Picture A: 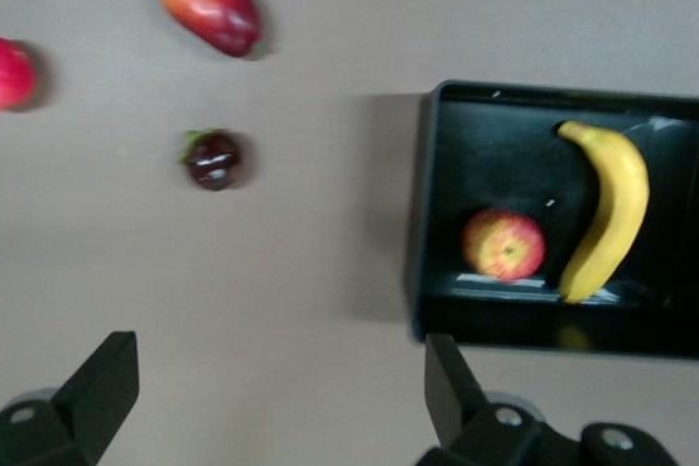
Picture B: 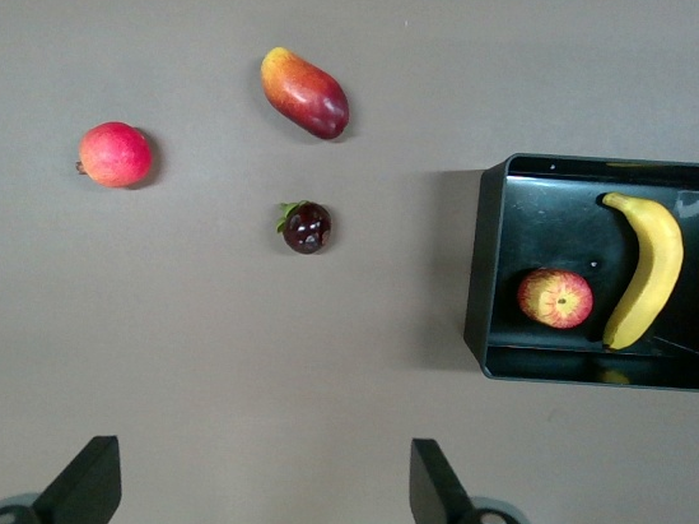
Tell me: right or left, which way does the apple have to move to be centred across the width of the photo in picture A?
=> left
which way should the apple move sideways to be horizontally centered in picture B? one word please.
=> left
